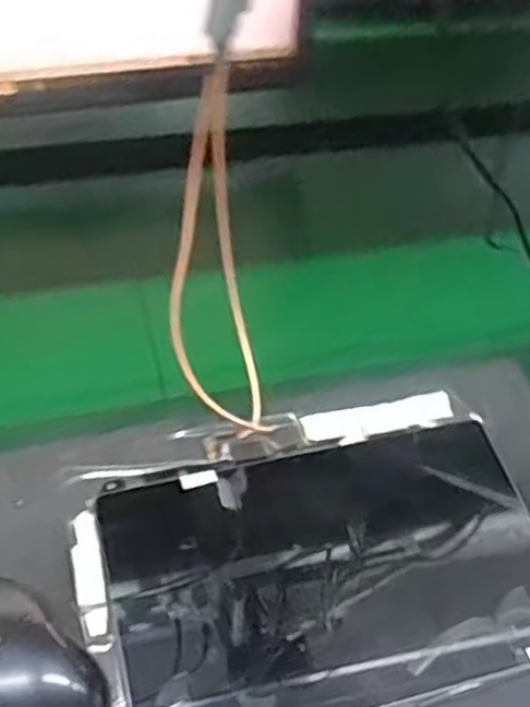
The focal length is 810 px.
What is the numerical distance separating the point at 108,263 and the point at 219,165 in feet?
1.363

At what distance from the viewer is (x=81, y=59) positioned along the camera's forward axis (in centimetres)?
75.2

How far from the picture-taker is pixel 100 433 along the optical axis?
535 millimetres

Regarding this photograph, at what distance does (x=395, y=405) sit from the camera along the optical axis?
554 millimetres

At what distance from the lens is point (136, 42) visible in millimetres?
752

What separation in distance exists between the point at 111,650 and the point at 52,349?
1.016 ft

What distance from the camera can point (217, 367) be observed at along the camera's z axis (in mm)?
652

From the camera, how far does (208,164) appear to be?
0.517 meters

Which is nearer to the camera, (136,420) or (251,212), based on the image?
(136,420)

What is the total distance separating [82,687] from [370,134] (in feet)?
2.049

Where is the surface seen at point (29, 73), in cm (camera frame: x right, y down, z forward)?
(-20.1, -23.6, 75.1)

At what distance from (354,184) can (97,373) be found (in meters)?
0.351

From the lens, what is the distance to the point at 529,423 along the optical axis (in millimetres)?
546

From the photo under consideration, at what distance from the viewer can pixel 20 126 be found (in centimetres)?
79.2

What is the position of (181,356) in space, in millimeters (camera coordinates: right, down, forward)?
(-53, 3, 532)

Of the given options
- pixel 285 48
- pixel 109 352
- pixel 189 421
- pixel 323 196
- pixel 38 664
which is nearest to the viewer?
pixel 38 664

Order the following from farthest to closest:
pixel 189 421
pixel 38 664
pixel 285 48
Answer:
pixel 285 48 > pixel 189 421 > pixel 38 664

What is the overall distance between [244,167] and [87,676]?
60.8cm

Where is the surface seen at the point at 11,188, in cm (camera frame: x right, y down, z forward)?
(-24.8, -15.8, 84.2)

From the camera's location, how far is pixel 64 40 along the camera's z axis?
741mm

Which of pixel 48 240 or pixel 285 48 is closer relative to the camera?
pixel 285 48

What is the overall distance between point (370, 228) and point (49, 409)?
390mm

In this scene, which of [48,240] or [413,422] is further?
[48,240]
